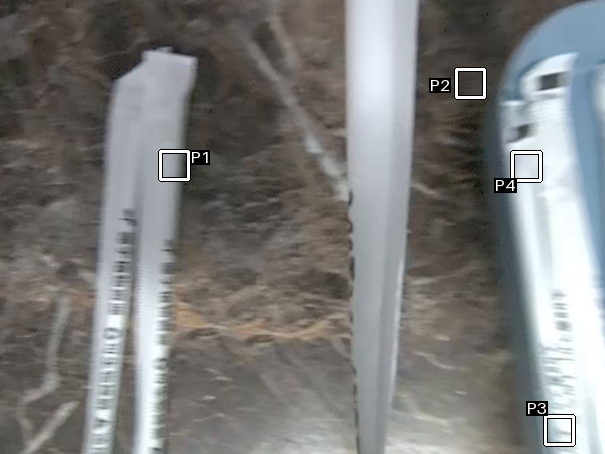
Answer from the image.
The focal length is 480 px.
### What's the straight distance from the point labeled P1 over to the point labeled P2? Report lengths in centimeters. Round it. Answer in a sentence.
The straight-line distance between the point labeled P1 and the point labeled P2 is 10 cm.

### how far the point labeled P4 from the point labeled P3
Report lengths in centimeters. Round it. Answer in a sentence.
The real-world distance between the point labeled P4 and the point labeled P3 is approximately 8 cm.

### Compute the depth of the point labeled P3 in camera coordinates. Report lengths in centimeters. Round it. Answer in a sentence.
The point labeled P3 appears at a camera distance of 15 cm.

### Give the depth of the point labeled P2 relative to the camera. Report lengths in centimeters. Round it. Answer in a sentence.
In this image, the depth of the point labeled P2 is roughly 16 cm.

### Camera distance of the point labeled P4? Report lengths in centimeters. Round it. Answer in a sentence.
The camera is separated from the point labeled P4 by 15 cm.

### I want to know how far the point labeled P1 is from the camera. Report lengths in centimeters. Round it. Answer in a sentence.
In this image, the depth of the point labeled P1 is roughly 17 cm.

